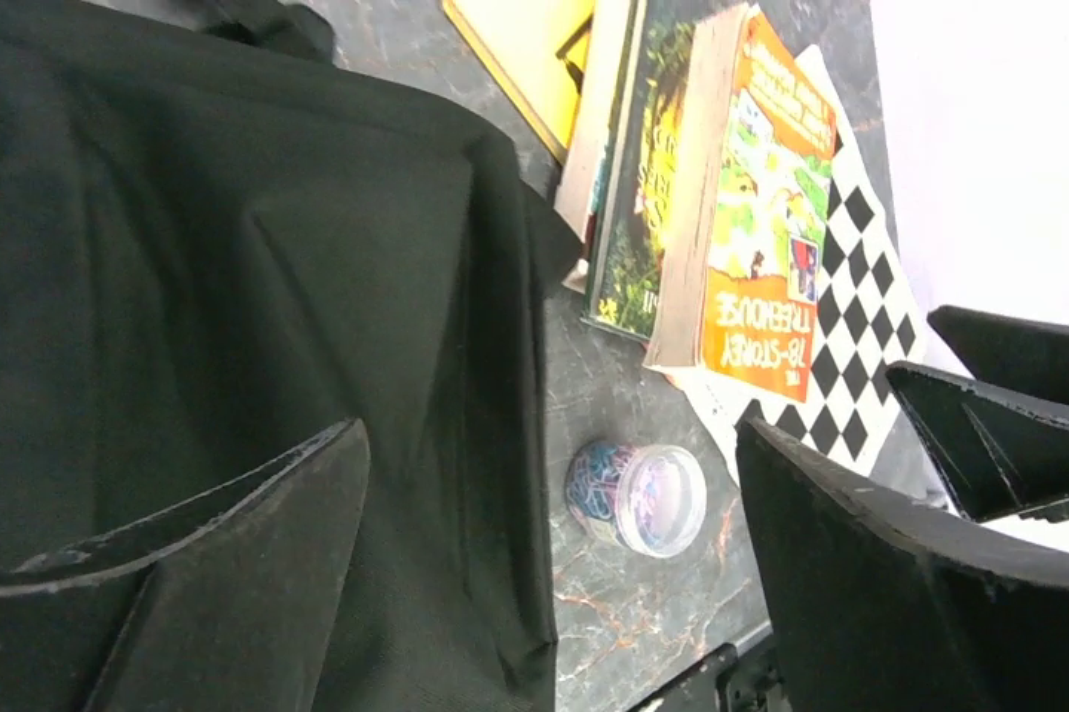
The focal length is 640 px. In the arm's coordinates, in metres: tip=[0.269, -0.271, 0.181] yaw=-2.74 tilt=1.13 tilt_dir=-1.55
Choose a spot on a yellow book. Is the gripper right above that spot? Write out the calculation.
Yellow book: at (526, 37)
Where the gripper would land: (387, 436)
Error right in the picture: about 0.098 m
Error up in the picture: about 0.216 m
Picture right, in the arm's axes = (cos(yaw), sin(yaw)) = (cos(-2.74), sin(-2.74)) = (-0.920, -0.391)
Picture up, in the arm's axes = (-sin(yaw), cos(yaw)) = (0.391, -0.920)
Move = error right * picture right + error up * picture up = 0.098 * (-0.920, -0.391) + 0.216 * (0.391, -0.920) = (-0.006, -0.237) m
Target = tip + move = (0.269, -0.271) + (-0.006, -0.237) = (0.263, -0.508) m
Length of the move = sqrt((-0.006)^2 + (-0.237)^2) = 0.237 m
Lined up (within 0.02 m)? 0.237 >= 0.02, so no
